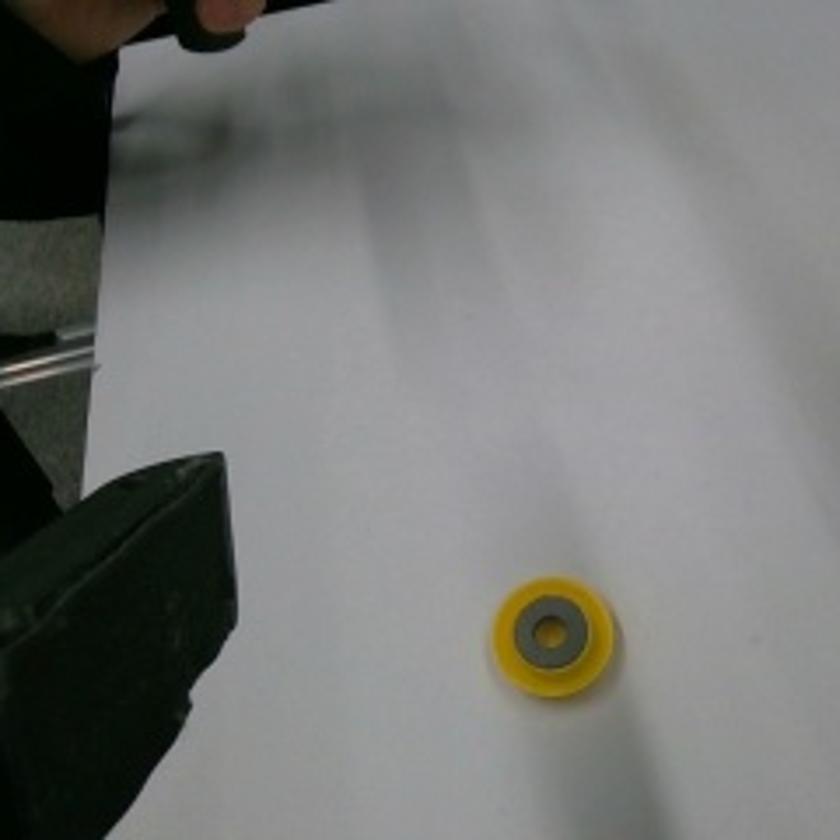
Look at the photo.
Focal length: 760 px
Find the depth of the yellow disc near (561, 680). approx. 17.9 cm
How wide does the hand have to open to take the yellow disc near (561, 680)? approx. 2.9 cm
